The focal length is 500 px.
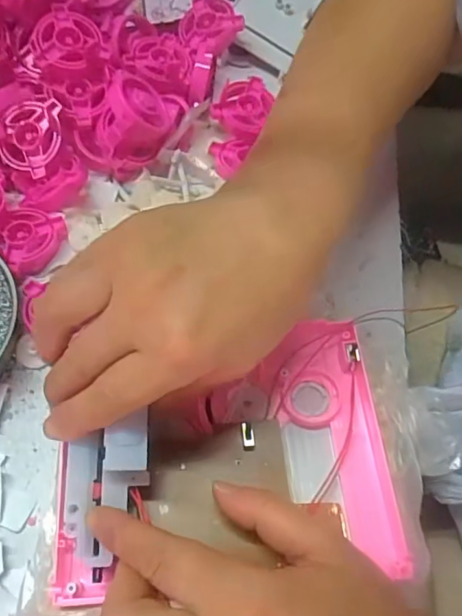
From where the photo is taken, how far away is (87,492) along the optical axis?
0.726 feet

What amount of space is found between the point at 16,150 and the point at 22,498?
237mm

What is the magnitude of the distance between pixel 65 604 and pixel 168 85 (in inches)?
14.17

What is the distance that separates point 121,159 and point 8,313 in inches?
5.55

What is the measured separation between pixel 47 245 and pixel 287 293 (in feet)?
0.674

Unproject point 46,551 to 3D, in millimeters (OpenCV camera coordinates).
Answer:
(-90, 119, 236)

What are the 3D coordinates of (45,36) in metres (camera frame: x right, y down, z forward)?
(-0.137, -0.198, 0.374)

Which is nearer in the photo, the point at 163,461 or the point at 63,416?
the point at 63,416

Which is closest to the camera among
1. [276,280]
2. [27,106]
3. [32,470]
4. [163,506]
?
[276,280]

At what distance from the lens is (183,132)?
0.404m

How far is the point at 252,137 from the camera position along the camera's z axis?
1.317 ft

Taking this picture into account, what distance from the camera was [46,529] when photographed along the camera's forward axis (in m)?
0.241

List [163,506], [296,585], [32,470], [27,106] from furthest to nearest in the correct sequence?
[27,106] > [32,470] > [163,506] > [296,585]

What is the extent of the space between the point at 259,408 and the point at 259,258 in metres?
0.099

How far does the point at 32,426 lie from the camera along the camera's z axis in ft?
0.959

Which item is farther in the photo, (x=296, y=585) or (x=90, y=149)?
(x=90, y=149)

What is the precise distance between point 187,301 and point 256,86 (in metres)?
0.288

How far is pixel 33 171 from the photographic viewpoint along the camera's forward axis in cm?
35.7

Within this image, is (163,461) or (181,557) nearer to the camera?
(181,557)

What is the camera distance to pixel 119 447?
0.711ft

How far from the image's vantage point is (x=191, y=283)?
195mm

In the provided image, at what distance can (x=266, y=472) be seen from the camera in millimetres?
251

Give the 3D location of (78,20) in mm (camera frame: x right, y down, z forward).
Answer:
(-114, -212, 381)
